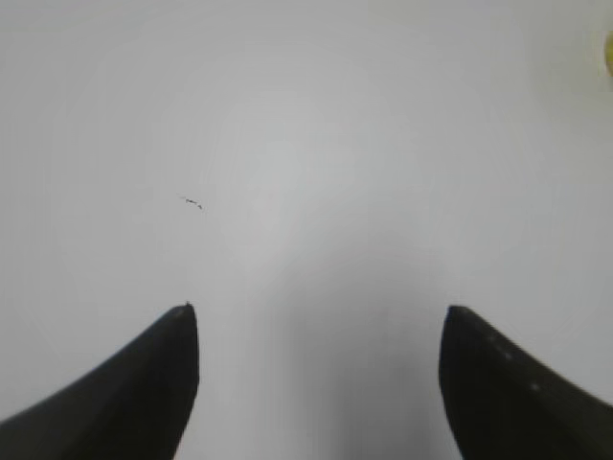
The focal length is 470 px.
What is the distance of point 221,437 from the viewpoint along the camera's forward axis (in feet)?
1.00

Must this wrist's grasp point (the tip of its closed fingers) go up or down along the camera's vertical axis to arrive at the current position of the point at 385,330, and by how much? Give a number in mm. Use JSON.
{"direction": "down", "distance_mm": 42}

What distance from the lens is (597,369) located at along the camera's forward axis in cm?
29.8

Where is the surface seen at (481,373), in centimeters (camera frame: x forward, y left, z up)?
(9.4, -3.4, -3.1)

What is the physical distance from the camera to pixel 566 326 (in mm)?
301

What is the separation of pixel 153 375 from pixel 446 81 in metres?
0.28

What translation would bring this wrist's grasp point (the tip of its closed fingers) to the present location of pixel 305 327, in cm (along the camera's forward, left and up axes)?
(18.8, 0.5, -4.1)

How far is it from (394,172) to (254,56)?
0.12 metres

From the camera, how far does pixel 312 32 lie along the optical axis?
1.068 feet

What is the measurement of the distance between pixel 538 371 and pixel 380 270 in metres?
0.22

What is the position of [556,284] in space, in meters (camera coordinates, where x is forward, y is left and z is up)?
(0.303, -0.157, -0.044)

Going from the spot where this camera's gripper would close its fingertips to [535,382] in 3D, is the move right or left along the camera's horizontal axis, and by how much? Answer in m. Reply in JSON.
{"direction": "right", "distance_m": 0.037}

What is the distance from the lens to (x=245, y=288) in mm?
312

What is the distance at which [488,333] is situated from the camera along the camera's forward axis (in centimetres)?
10.1

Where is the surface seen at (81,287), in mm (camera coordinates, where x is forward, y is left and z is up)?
(316, 152, -48)

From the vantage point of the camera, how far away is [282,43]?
32.6 cm

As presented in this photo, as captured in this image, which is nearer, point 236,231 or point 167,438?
point 167,438

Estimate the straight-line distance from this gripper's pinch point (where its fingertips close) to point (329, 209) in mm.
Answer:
198

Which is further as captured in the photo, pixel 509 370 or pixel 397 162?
pixel 397 162

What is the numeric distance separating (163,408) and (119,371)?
1.7cm

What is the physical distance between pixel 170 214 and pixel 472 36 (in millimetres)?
237

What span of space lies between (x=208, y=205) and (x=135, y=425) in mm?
241

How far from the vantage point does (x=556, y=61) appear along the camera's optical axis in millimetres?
316

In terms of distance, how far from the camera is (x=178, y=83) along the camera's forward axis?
325 millimetres

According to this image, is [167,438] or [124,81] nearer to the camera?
[167,438]
